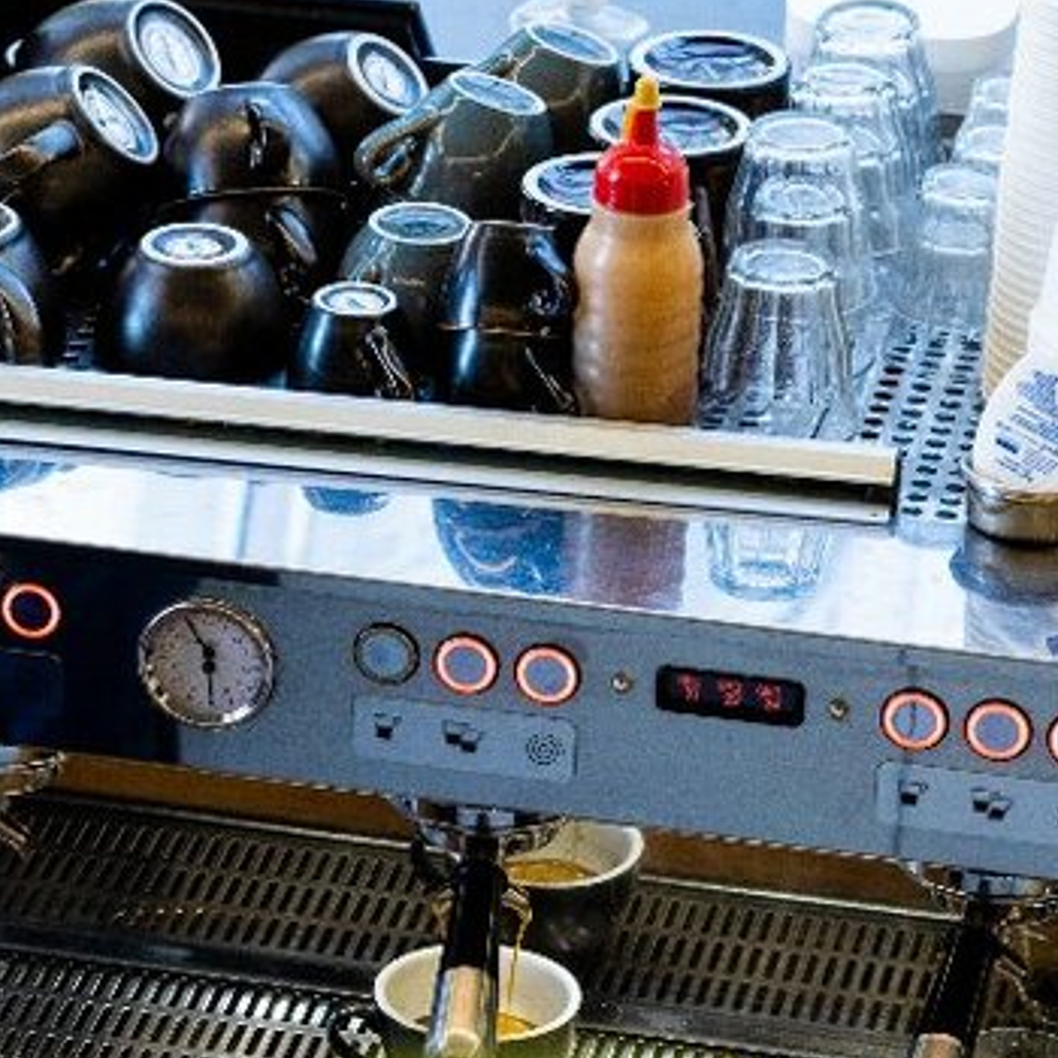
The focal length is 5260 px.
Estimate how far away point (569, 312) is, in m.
2.471
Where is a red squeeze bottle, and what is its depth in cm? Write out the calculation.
Position in the image: (639, 279)
Endpoints: (636, 418), (648, 74)
Span in the image = √((648 - 636)² + (418 - 74)²) = 344 px
Actual span ≈ 16.0 cm
Depth = focal length · actual span / span in the image = 5260 · 16.0 / 344 = 244.7 cm
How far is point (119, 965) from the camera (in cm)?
276.0
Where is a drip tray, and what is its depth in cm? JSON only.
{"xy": [222, 1050], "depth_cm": 269.6}
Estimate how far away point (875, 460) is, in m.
2.454
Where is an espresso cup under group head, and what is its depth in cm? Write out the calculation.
Position in the image: (412, 1011)
Endpoints: (331, 1026), (578, 999)
Span in the image = √((578 - 331)² + (1026 - 999)²) = 248 px
Actual span ≈ 12.5 cm
Depth = focal length · actual span / span in the image = 5260 · 12.5 / 248 = 265.1 cm
